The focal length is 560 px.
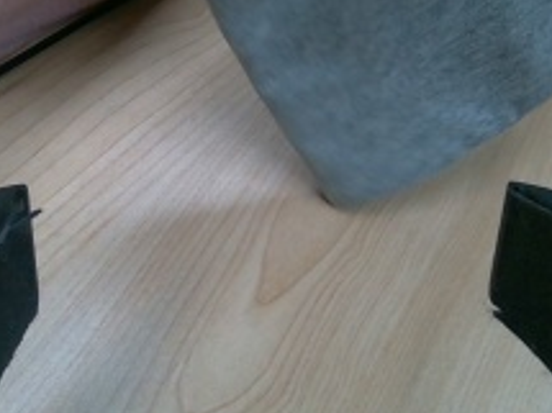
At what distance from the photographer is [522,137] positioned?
273 millimetres

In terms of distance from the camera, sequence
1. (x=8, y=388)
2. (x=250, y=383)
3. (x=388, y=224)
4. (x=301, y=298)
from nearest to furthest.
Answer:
(x=8, y=388), (x=250, y=383), (x=301, y=298), (x=388, y=224)

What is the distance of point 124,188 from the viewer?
0.19 metres

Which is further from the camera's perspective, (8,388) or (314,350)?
(314,350)

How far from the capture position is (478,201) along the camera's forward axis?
240 mm

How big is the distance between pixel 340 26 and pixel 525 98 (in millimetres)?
72

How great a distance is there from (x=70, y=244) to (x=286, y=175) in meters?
0.09

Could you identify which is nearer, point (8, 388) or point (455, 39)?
point (8, 388)

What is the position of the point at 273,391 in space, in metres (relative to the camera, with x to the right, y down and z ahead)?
(-0.001, 0.055, 0.170)

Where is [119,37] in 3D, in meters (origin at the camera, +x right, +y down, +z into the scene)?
(-0.067, -0.072, 0.227)

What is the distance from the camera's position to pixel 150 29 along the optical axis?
0.23 m

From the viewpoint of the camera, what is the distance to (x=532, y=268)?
0.09 m

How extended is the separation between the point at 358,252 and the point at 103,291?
91mm

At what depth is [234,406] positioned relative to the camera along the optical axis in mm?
164

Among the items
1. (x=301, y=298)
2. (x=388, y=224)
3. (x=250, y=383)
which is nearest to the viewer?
(x=250, y=383)

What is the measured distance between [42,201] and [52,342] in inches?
1.90

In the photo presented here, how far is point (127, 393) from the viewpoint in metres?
0.16

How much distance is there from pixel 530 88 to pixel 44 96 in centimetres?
17.0

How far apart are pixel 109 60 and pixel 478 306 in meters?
0.17

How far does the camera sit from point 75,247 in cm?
17.3

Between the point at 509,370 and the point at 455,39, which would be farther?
the point at 509,370

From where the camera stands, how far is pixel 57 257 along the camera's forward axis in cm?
16.9

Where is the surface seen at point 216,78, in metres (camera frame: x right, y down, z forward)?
(-0.025, -0.054, 0.232)
